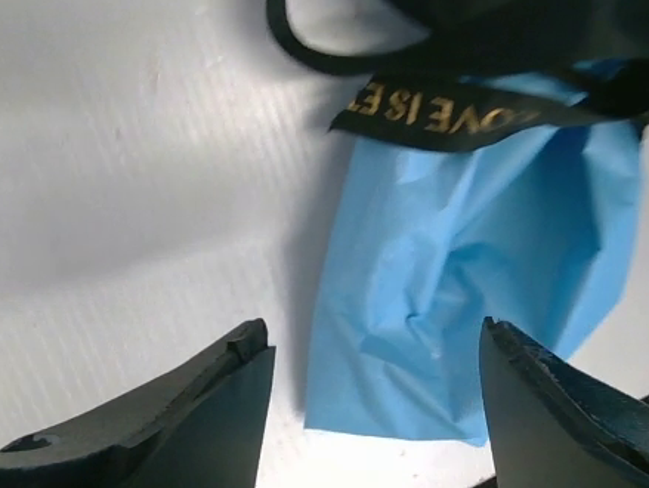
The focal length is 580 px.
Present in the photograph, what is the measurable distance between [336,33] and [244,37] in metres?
0.034

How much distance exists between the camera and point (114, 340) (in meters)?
0.216

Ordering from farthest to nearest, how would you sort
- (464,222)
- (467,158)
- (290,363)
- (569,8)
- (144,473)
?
(290,363) → (464,222) → (467,158) → (569,8) → (144,473)

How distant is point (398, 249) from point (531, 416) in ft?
0.339

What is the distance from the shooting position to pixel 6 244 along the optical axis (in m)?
0.200

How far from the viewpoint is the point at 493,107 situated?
17.1 centimetres

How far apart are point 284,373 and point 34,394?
0.090 meters

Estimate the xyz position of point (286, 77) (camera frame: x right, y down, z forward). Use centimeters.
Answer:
(-1.3, -6.0, 21.4)

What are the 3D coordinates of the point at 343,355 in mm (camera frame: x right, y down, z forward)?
(7, 41, 210)

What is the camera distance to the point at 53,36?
19.1 centimetres

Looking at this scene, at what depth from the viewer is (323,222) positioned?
230mm

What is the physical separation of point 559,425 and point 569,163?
14.0 centimetres

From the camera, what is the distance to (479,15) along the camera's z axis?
17.2 cm

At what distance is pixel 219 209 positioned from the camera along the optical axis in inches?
8.54

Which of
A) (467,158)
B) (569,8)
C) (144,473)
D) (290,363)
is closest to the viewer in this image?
(144,473)

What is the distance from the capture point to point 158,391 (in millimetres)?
97

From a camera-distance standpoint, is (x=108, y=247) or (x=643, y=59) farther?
(x=108, y=247)

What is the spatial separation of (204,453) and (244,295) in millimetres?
134

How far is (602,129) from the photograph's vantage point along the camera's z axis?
0.194m

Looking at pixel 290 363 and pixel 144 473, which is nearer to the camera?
pixel 144 473

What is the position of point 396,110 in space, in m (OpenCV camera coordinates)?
(0.023, -0.043, 0.186)

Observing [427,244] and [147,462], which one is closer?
[147,462]

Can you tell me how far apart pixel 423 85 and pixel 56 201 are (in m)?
0.126
